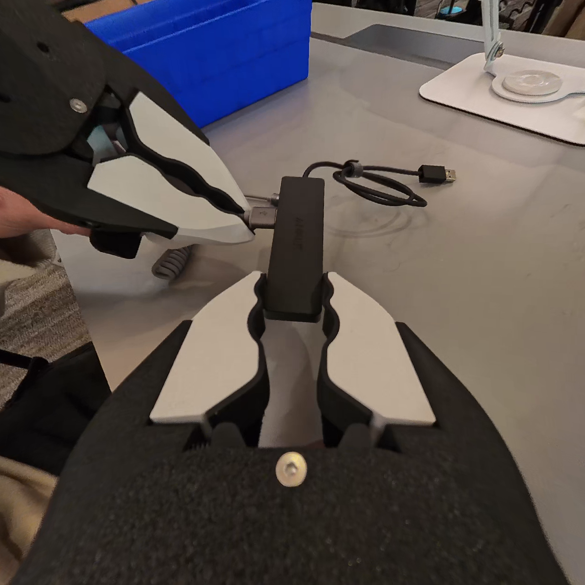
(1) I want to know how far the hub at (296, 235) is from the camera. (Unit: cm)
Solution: 15.4
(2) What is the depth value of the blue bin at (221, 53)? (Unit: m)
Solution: 0.333
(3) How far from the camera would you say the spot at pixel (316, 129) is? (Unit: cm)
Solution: 34.5
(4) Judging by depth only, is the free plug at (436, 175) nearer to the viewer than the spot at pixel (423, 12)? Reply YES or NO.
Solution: YES
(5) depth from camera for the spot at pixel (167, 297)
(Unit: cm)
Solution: 22.7
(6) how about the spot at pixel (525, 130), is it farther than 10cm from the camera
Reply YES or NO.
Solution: YES
